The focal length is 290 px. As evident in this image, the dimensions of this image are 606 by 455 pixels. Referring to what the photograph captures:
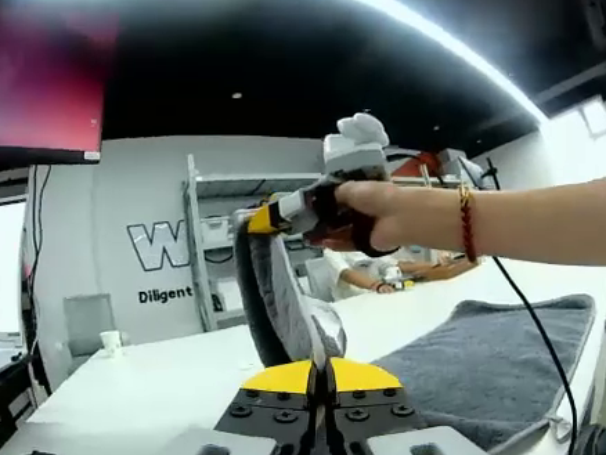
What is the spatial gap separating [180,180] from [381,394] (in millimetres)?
3048

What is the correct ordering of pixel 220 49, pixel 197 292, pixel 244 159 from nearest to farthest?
pixel 220 49 < pixel 197 292 < pixel 244 159

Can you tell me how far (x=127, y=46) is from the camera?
1.65 m

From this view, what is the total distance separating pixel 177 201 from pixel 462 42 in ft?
10.26

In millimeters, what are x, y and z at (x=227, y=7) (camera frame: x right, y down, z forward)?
(-569, -1604, 1651)

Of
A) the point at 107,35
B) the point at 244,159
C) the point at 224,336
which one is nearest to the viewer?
the point at 107,35

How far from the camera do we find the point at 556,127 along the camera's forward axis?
12.043 feet

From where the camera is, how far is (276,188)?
2980 millimetres

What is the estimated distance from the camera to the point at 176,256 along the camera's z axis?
261.9cm

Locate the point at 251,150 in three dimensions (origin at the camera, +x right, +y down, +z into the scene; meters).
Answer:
(-0.604, -0.895, 3.286)

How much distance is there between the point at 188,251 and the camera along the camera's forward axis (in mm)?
2691

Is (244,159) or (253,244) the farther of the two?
(244,159)

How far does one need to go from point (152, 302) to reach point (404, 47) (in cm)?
345.5

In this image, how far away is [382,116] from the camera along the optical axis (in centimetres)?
359.0

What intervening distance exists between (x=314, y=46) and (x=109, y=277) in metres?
2.77

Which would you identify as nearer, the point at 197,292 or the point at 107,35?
the point at 107,35

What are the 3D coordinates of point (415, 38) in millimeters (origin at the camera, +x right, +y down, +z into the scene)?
(1081, -1865, 2284)

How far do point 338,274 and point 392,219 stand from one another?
5.255 feet

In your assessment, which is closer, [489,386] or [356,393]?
[356,393]

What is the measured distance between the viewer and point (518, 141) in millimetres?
4446

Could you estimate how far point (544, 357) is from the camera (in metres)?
0.25

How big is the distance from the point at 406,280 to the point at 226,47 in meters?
2.19

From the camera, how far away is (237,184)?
2.62m
